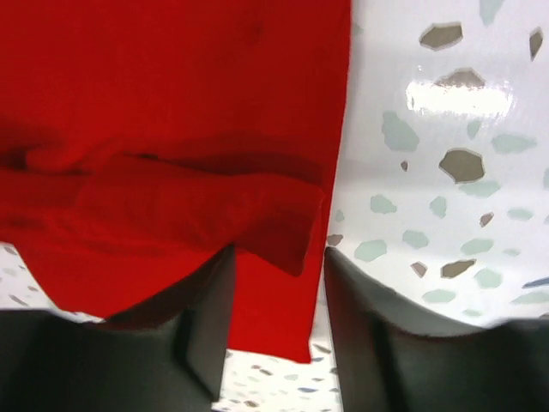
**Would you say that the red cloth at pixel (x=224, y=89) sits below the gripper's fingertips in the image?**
no

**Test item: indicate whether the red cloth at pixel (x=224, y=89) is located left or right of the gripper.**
left

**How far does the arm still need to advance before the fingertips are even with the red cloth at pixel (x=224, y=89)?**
roughly 52 millimetres

